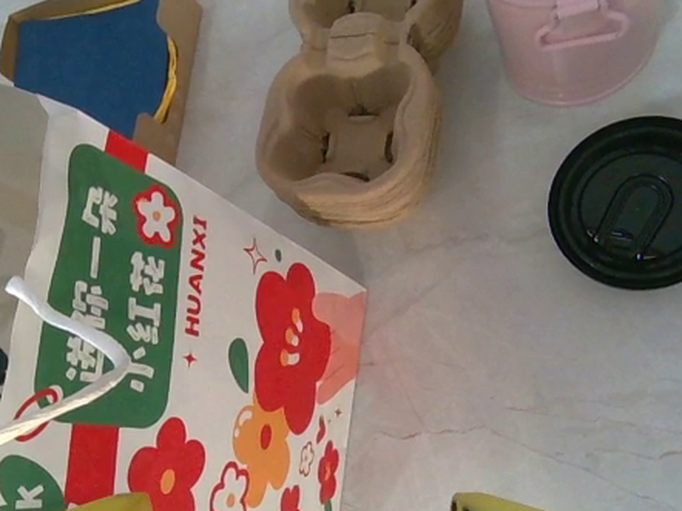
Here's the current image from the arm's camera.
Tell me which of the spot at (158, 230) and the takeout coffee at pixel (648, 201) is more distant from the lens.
The takeout coffee at pixel (648, 201).

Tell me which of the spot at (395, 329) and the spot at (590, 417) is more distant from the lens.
The spot at (395, 329).

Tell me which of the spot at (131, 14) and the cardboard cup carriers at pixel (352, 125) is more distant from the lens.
The spot at (131, 14).

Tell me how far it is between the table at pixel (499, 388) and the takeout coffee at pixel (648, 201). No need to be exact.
~13 cm.

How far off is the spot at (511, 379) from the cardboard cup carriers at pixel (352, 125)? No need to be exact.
~19 cm.

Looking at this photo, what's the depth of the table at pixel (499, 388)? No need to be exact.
~37 cm.

